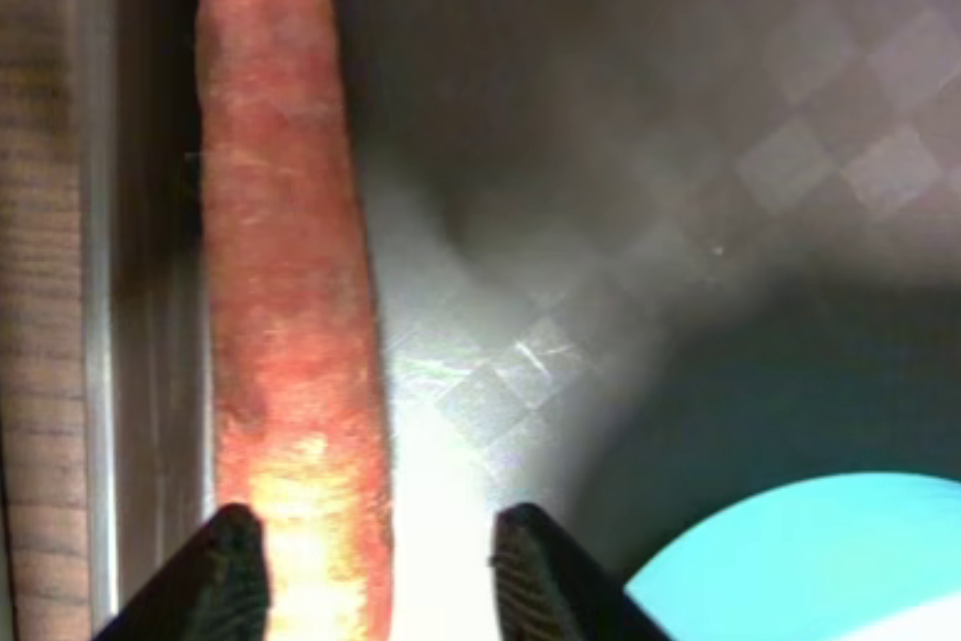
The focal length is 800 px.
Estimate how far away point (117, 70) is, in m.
0.11
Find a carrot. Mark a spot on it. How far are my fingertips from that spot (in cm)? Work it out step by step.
Where the fingertips would meet: pixel (365, 546), depth ≈ 9.5 cm
Carrot: pixel (299, 380), depth ≈ 10.7 cm
Ahead = object depth - fingertip depth = 10.7 - 9.5 = 1.2 cm
Right of the fingertips ≈ -0.9 cm
Down from the fingertips ≈ -1.8 cm
Total distance = √(ahead² + right² + down²) = √(1.2² + (-0.9)² + (-1.8)²) = 2.3 cm
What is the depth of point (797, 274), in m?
0.13
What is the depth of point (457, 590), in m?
0.14
